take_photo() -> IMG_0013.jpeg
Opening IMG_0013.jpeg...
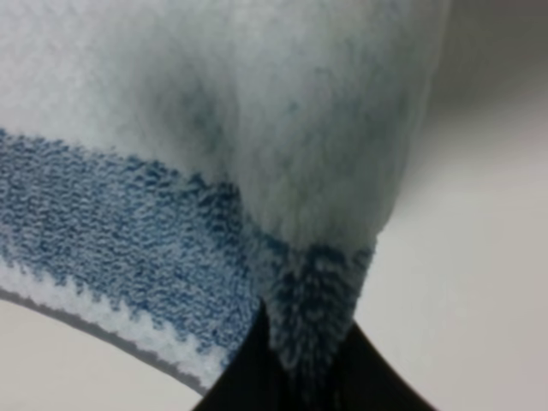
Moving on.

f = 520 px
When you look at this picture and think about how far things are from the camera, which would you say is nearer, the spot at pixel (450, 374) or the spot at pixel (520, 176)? Pretty sure it's the spot at pixel (520, 176).
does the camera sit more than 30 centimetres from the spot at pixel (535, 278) no
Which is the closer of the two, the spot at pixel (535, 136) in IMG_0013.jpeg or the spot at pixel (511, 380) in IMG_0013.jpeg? The spot at pixel (535, 136) in IMG_0013.jpeg, I think.
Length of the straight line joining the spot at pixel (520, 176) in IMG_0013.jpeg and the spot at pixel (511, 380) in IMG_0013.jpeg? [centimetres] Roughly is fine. Straight line: 7 centimetres.
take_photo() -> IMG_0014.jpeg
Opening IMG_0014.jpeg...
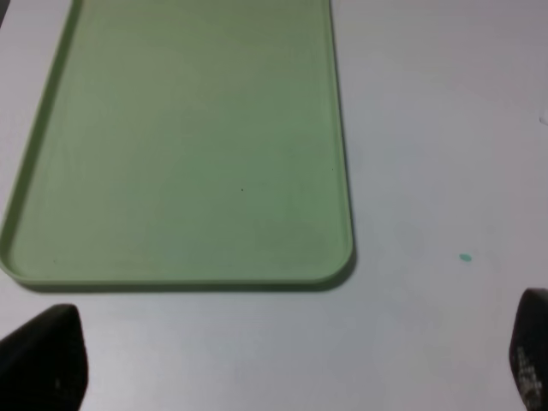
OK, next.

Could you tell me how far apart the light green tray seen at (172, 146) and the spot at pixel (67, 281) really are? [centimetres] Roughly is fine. About 14 centimetres apart.
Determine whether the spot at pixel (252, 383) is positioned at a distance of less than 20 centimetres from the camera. no
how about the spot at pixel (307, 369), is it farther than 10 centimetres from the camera yes
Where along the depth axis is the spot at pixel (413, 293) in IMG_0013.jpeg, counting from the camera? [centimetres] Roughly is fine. 17 centimetres or so.
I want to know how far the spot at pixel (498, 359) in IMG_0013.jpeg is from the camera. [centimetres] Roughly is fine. The camera is 18 centimetres from the spot at pixel (498, 359) in IMG_0013.jpeg.
